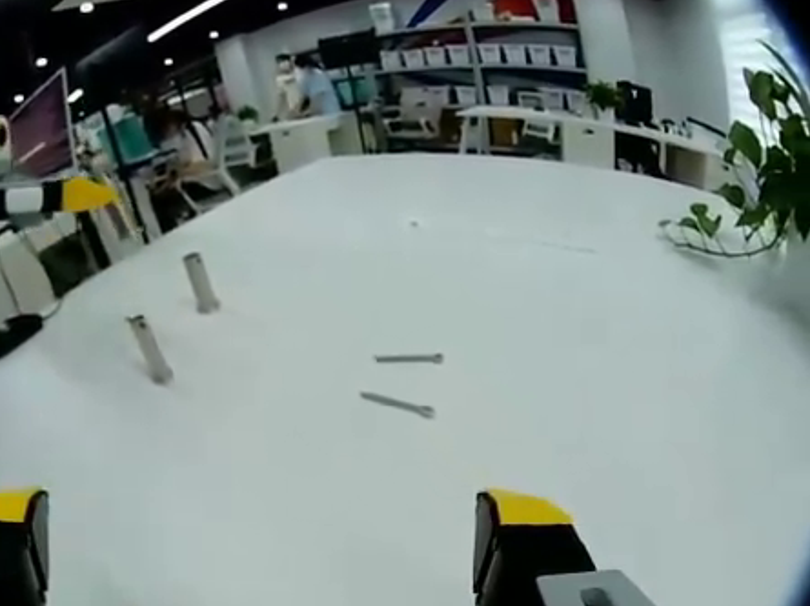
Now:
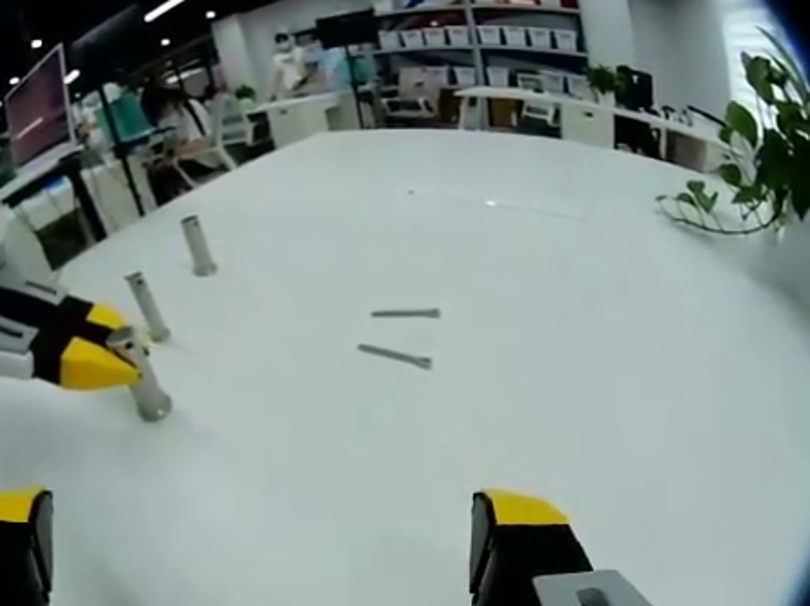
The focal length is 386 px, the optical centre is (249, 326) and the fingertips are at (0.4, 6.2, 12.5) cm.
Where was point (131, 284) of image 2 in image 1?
[133, 325]
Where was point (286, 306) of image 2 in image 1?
[289, 348]
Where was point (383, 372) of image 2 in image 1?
[386, 417]
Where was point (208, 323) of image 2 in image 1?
[211, 363]
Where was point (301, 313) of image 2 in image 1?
[304, 356]
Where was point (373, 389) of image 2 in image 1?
[377, 434]
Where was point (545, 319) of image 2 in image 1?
[548, 358]
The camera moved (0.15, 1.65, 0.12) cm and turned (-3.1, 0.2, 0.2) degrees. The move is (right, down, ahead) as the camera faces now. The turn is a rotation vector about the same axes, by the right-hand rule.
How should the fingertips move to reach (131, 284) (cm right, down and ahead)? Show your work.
Match in image 1: (133, 325)
Lens distortion: too large to triangulate
Depth by eye ≈ 30.2 cm
Right of the camera ≈ -9.6 cm
Down from the camera ≈ -3.4 cm
Offset = (right, down, depth) − fingertips = (-9.6, -3.4, 30.2) − (0.4, 6.2, 12.5) = (-10.0, -9.6, 17.7) cm
Between the fingers? no
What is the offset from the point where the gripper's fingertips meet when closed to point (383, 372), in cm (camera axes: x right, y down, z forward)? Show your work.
Match in image 1: (386, 417)
Lens distortion: too large to triangulate
Depth by eye ≈ 23.6 cm
Right of the camera ≈ 8.5 cm
Down from the camera ≈ 2.9 cm
Offset = (right, down, depth) − fingertips = (8.5, 2.9, 23.6) − (0.4, 6.2, 12.5) = (8.1, -3.3, 11.1) cm
Between the fingers? no
